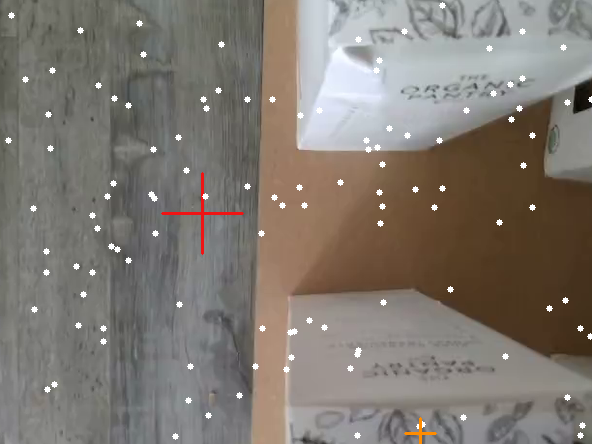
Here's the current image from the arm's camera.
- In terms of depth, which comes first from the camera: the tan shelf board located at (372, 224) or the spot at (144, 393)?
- The tan shelf board located at (372, 224).
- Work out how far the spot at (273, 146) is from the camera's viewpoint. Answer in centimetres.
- 29.7 cm.
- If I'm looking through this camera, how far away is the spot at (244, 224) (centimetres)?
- 36.6 cm.
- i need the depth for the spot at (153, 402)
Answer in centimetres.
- 36.4 cm.
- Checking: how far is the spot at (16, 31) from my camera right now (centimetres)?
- 35.7 cm.
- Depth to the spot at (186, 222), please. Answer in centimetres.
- 36.4 cm.
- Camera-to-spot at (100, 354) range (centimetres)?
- 36.2 cm.
